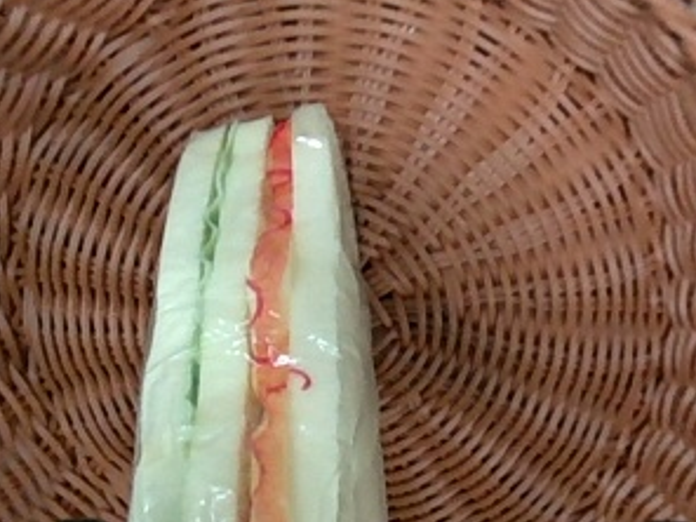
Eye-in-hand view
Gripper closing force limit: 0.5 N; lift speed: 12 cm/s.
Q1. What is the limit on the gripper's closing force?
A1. The closing force limit is 0.5 N.

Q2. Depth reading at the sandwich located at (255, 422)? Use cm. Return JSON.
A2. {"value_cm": 22.3}

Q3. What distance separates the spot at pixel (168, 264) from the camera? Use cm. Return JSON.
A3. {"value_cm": 25.5}

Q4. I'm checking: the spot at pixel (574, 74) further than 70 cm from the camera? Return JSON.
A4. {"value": false}

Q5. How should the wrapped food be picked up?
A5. Grip it gently by its sides so the soft bread isn't crushed.

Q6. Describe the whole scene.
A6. A brown wicker basket fills the view, with its woven strands spreading out from a central point. A plastic-wrapped sandwich made with white bread rests in it, with a green layer and an orange-red layer showing along its cut face. The sandwich runs off the bottom edge of the picture.

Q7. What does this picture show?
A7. A sandwich in clear plastic wrap lies in a brown woven basket.

